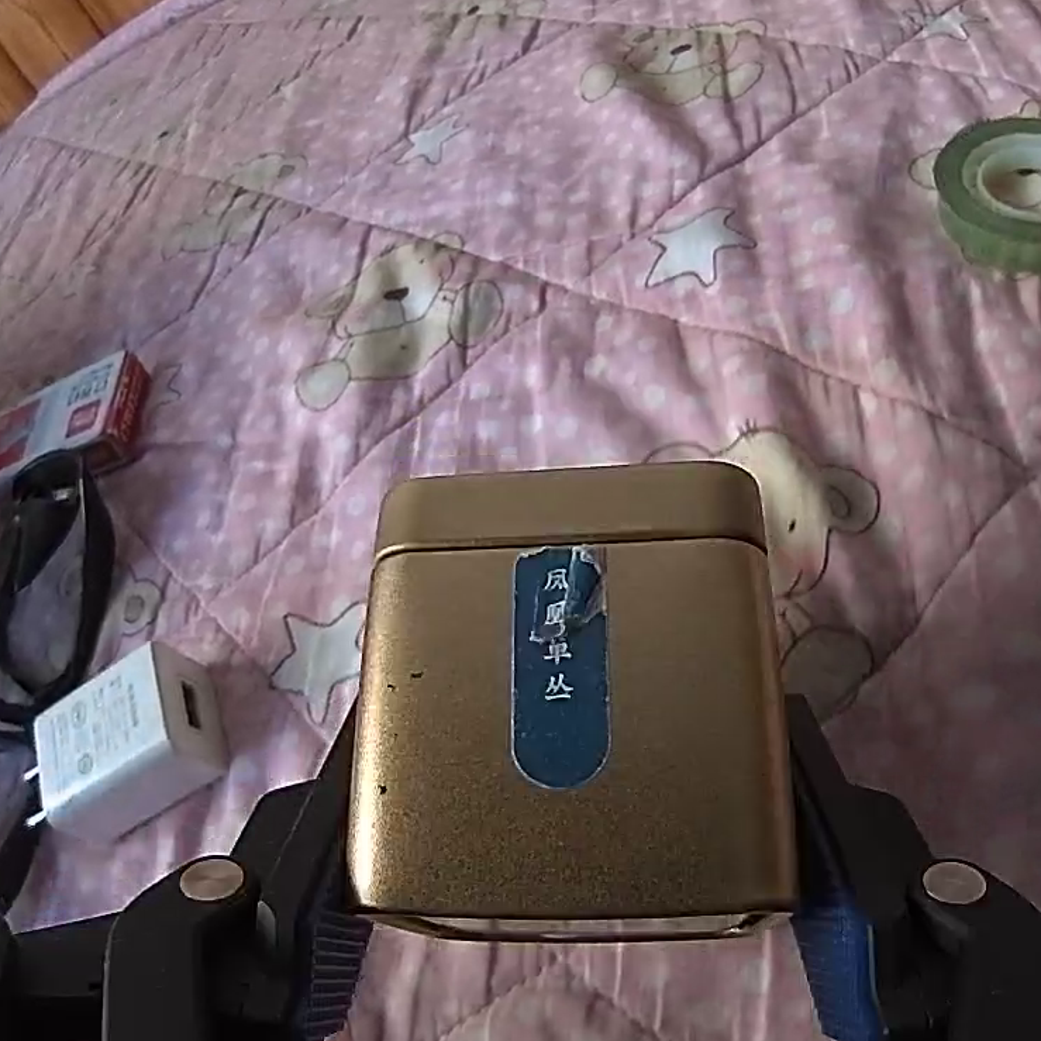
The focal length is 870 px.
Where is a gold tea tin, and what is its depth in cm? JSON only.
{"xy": [571, 695], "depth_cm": 8.6}
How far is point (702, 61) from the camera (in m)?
0.251
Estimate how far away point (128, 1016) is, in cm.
5.4
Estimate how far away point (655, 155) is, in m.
0.230
